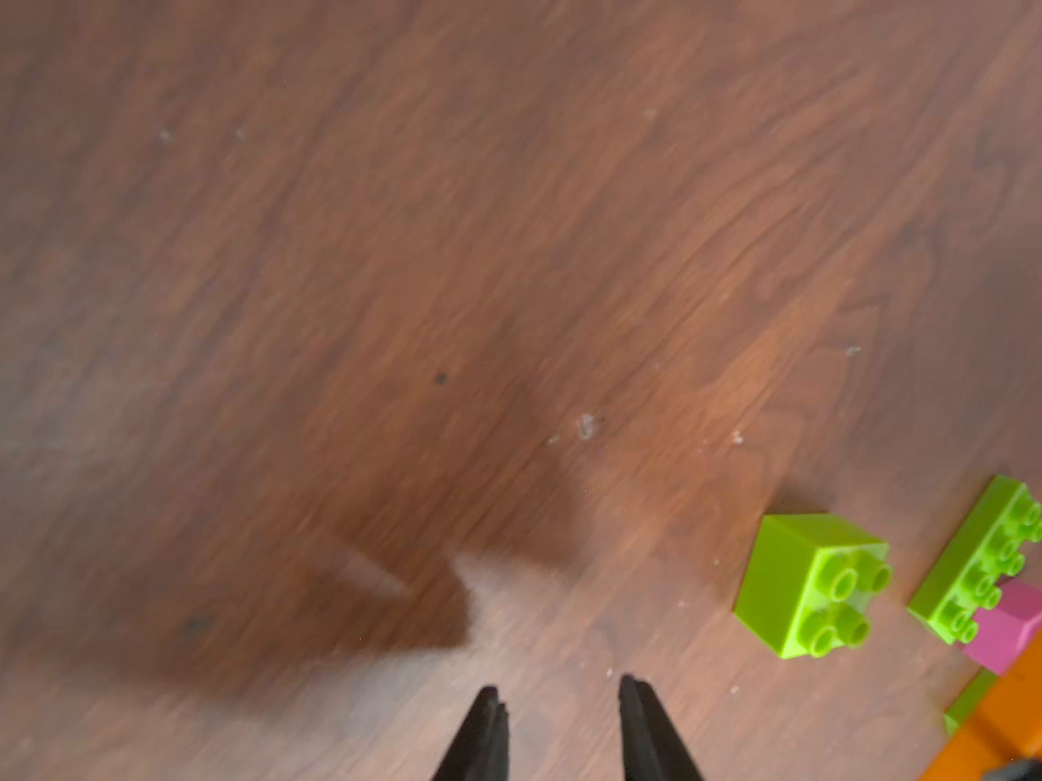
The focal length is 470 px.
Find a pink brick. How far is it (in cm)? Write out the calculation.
Pixel: (1010, 624)
Edges: (976, 660), (1035, 588)
Size in the image = √((1035 − 976)² + (660 − 588)²) = 93 px
True size ≈ 4.3 cm
Depth = focal length × true size / size in the image = 470 × 4.3 / 93 = 21.7 cm
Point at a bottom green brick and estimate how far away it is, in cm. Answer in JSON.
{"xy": [819, 569], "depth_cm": 12.5}
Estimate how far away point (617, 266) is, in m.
0.095
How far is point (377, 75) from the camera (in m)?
0.070
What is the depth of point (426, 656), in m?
0.102
